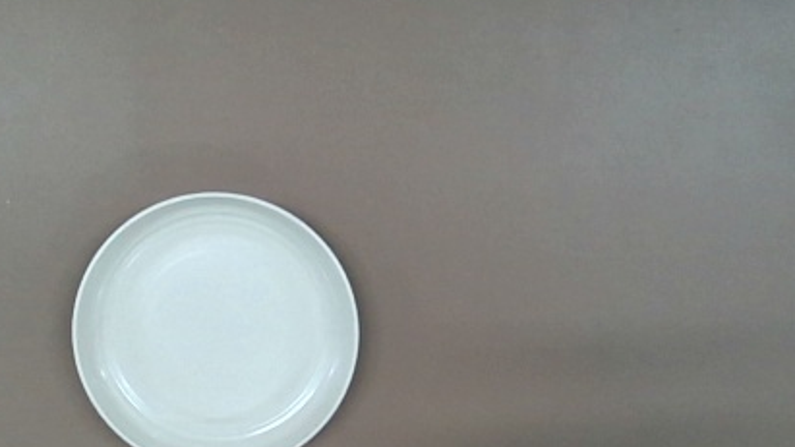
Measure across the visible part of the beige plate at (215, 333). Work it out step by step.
Physical size: about 20.0 cm
Edge pixels: (72, 332), (360, 332)
Size in the image = 360 - 72 = 288 px
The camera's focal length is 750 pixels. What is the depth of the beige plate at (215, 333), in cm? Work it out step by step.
Distance = focal length * physical size / size in the image = 750 * 20.0 / 288 = 52.1 cm
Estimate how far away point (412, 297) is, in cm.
54.3
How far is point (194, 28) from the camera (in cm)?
51.1
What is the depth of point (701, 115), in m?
0.524
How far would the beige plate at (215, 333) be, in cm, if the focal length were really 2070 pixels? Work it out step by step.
Distance = focal length * physical size / size in the image = 2070 * 20.0 / 288 = 143.8 cm
